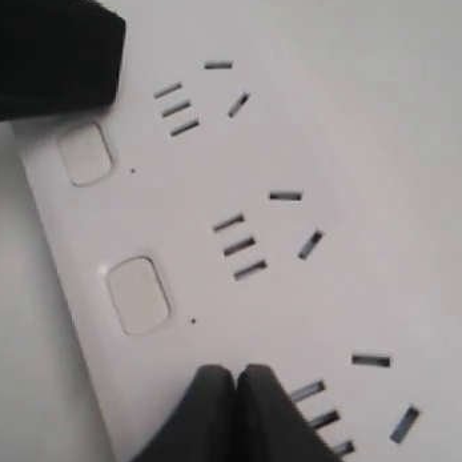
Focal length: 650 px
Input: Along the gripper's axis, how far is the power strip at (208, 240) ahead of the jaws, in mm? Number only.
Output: 39
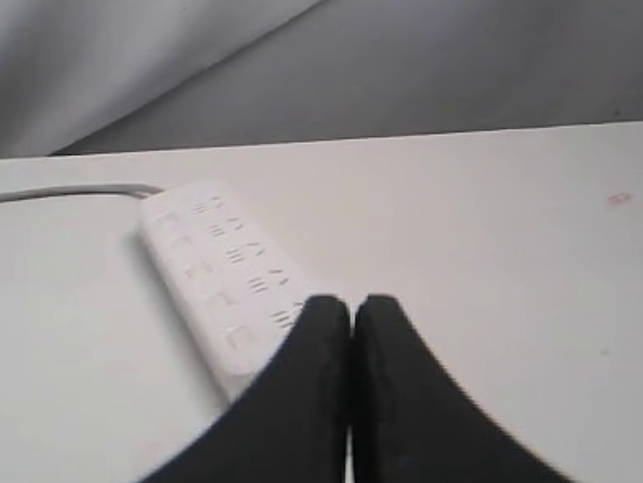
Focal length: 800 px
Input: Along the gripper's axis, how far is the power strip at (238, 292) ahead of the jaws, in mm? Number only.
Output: 322
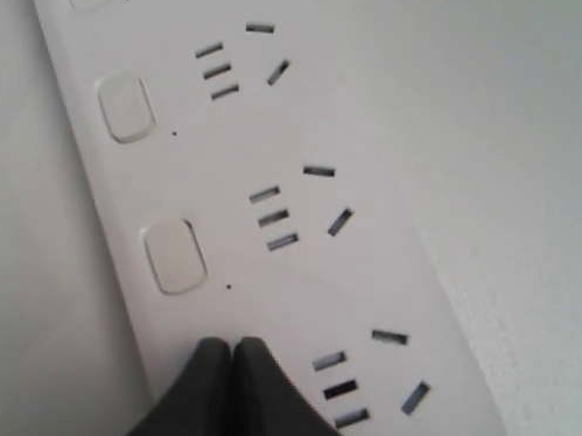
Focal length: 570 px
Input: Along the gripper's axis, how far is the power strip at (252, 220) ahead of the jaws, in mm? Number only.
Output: 32
